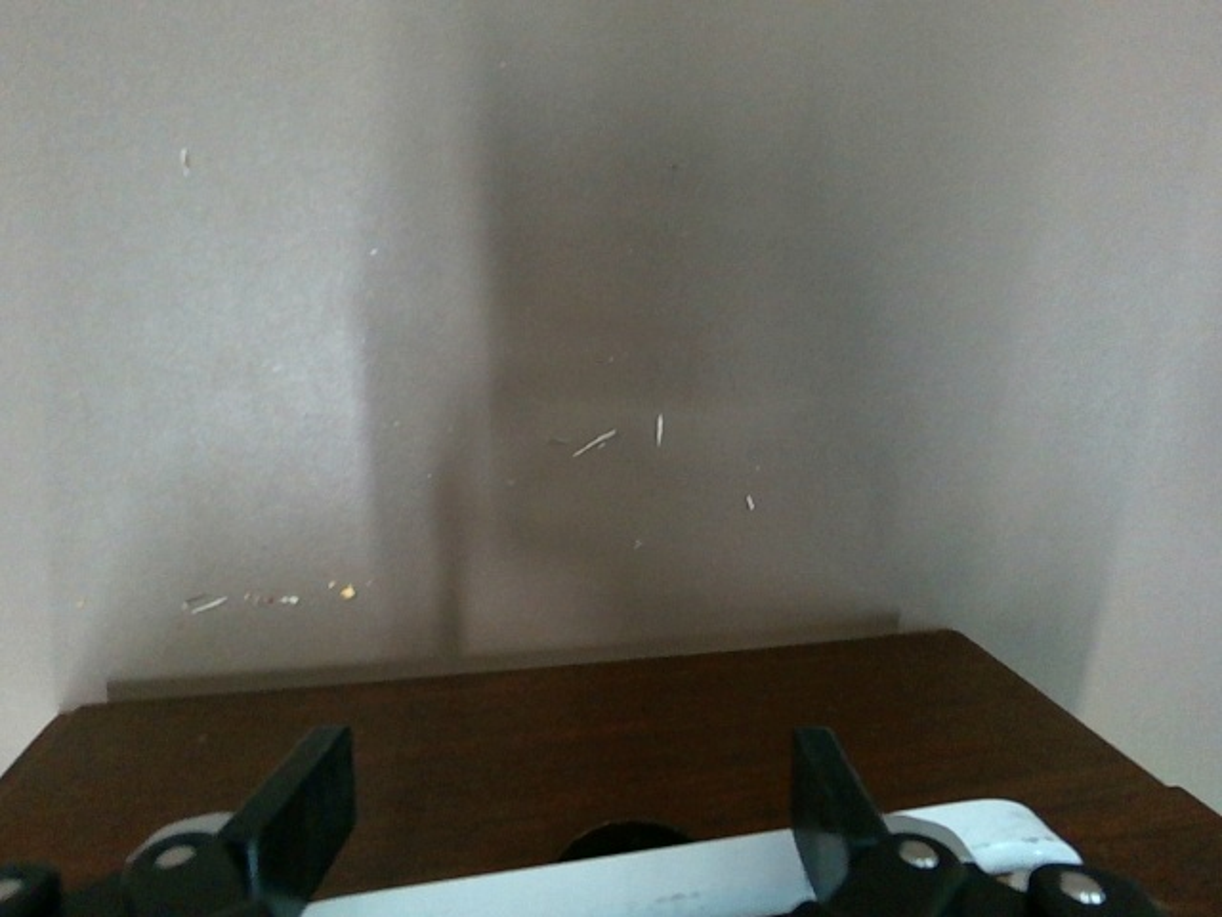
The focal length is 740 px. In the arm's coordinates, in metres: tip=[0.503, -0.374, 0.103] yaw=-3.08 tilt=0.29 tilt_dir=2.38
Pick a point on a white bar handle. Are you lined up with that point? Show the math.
White bar handle: at (631, 881)
Spot straight below the gripper: (525, 549)
Gap right in the image ≈ 0.008 m
Gap up in the image ≈ -0.016 m
Image right, in the arm's axes = (cos(yaw), sin(yaw)) = (cos(-3.08), sin(-3.08)) = (-0.998, -0.062)
Image up, in the arm's axes = (-sin(yaw), cos(yaw)) = (0.062, -0.998)
Move = gap right × image right + gap up × image up = 0.008 × (-0.998, -0.062) + (-0.016) × (0.062, -0.998) = (-0.009, 0.015) m
Goal = tip + move = (0.503, -0.374) + (-0.009, 0.015) = (0.494, -0.359) m
Distance to move = √((-0.009)² + 0.015²) = 0.017 m
Lined up (within 0.02 m)? 0.017 < 0.02, so yes
